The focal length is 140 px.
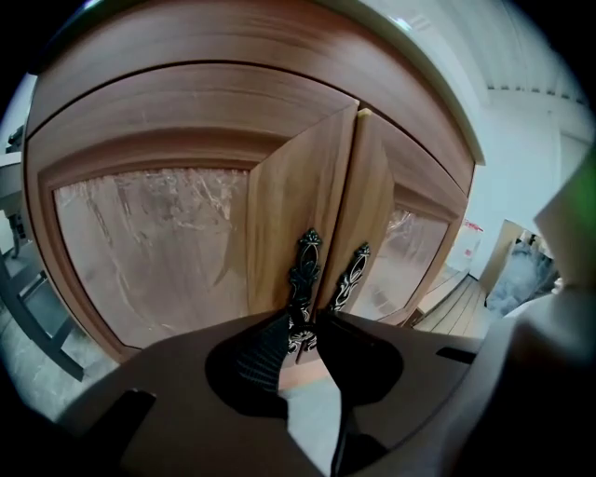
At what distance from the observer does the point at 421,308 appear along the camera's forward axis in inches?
21.22
